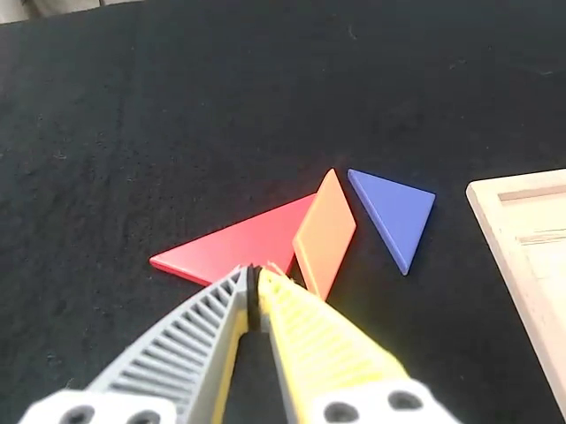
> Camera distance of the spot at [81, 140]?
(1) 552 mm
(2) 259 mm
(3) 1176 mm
2
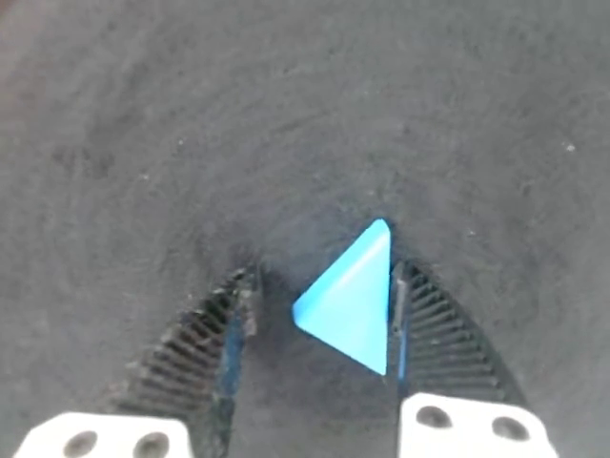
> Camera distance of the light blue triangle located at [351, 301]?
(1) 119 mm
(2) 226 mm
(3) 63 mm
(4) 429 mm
1
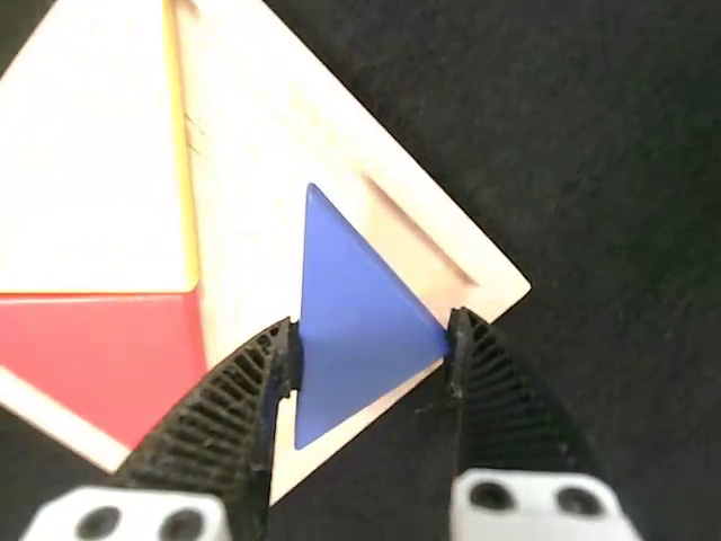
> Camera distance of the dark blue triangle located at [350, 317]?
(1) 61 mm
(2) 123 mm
2
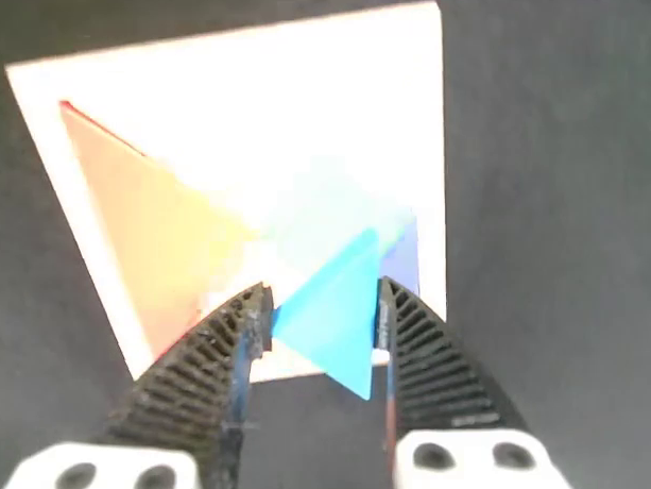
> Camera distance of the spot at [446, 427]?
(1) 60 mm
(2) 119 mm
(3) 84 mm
3
